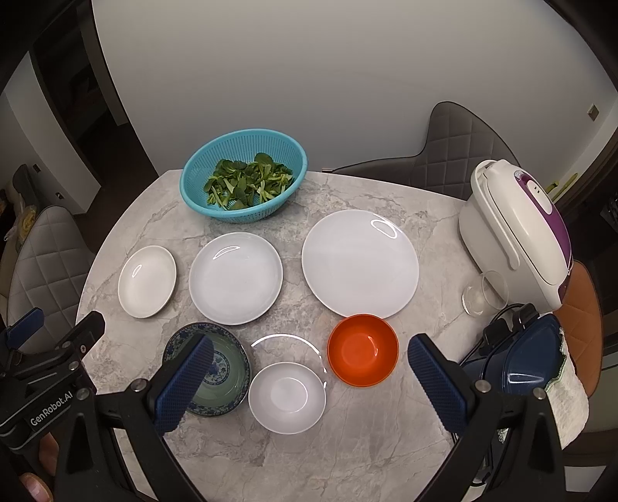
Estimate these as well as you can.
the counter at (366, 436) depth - 32.9 cm
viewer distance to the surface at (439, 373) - 7.5 cm
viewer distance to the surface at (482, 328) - 41.2 cm
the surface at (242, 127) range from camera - 82.3 cm
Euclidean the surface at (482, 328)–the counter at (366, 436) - 34.0 cm
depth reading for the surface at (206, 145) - 44.3 cm
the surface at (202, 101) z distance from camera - 69.0 cm
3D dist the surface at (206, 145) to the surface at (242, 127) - 48.6 cm
